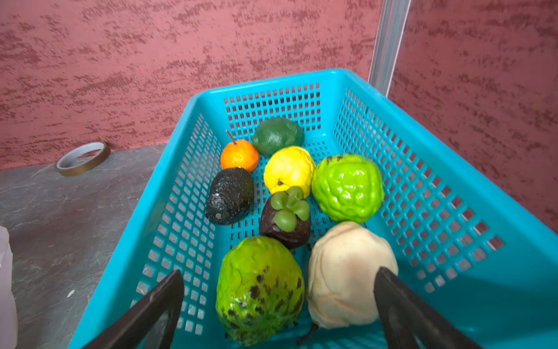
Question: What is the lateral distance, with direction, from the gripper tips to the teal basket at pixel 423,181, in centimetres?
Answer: Right 13.6 centimetres

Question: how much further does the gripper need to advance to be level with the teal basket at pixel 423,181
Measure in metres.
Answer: 0.091 metres

